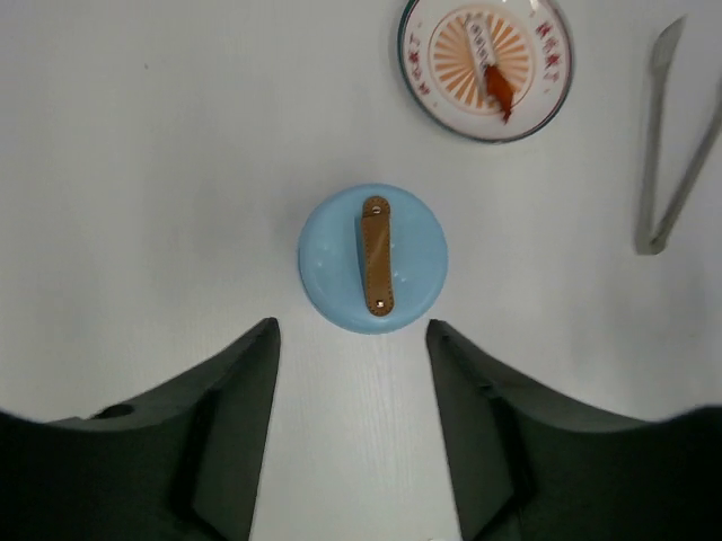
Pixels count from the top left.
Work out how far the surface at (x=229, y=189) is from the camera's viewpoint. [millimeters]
446 mm.
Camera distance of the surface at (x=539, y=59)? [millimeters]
490 mm.
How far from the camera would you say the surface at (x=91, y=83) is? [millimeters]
432 mm.
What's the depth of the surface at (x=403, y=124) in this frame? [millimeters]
474 mm.
